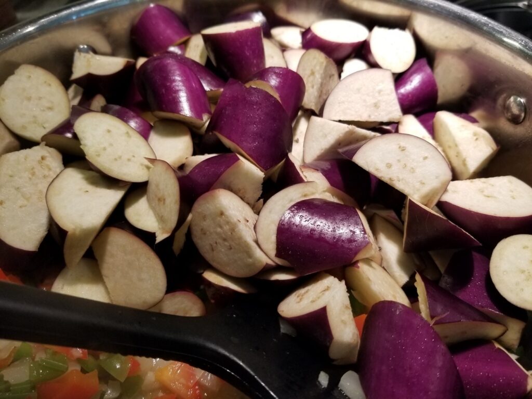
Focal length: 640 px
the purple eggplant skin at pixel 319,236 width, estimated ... 1.1 in
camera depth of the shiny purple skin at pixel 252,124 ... 10.6 in
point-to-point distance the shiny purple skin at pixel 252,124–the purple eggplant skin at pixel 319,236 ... 2.2 in
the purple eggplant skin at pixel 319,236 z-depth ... 9.9 in
